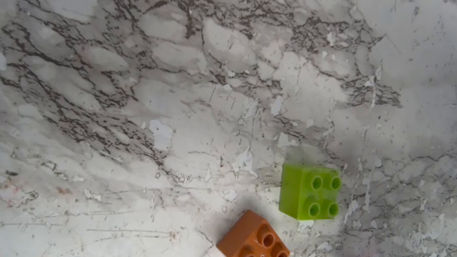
<question>How broad is the lime green brick at pixel (310, 184)?
[1] 135 millimetres [2] 37 millimetres [3] 71 millimetres</question>
<answer>2</answer>
<question>depth from camera for the lime green brick at pixel (310, 184)
[1] 30 millimetres [2] 55 millimetres [3] 100 millimetres [4] 183 millimetres</question>
<answer>4</answer>
